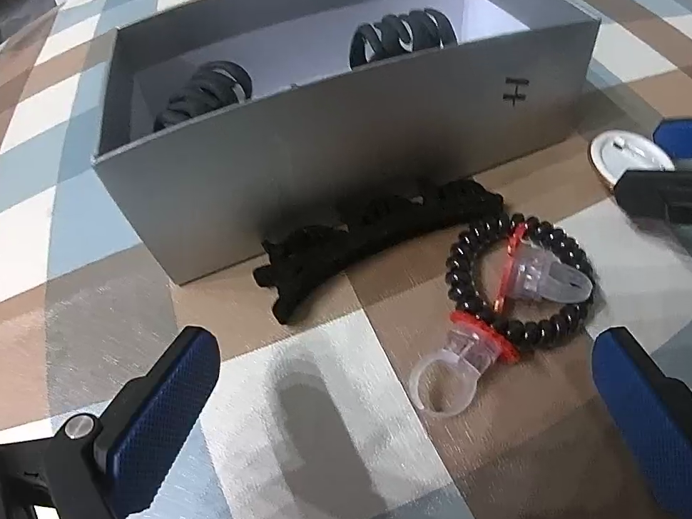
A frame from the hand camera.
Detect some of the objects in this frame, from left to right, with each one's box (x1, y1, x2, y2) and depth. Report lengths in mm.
black coiled hair tie: [154, 61, 253, 131]; 150 mm
black hair clip: [254, 179, 503, 325]; 142 mm
black coiled hair tie: [350, 8, 457, 69]; 175 mm
clear plastic pacifier: [408, 311, 519, 417]; 128 mm
black beaded bracelet: [446, 213, 595, 351]; 154 mm
clear plastic pacifier: [498, 243, 594, 304]; 131 mm

